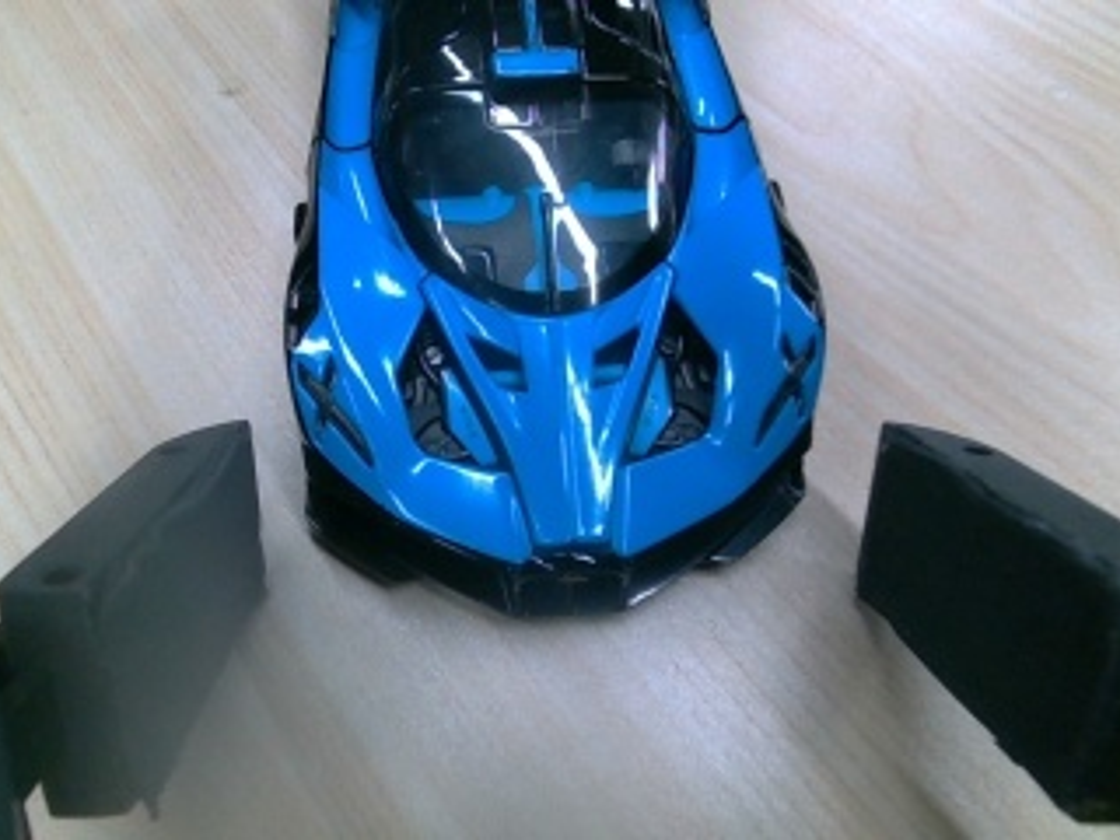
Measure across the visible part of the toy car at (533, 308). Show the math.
Physical size ≈ 6.7 cm
Edge pixels: (285, 308), (824, 308)
Size in the image = 824 - 285 = 539 px
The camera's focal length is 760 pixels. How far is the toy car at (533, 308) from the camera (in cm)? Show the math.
Depth = focal length * physical size / size in the image = 760 * 6.7 / 539 = 9.4 cm
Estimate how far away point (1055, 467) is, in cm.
10.9
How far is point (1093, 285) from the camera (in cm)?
12.5
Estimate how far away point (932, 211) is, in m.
0.133
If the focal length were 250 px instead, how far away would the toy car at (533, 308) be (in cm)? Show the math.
Depth = focal length * physical size / size in the image = 250 * 6.7 / 539 = 3.1 cm
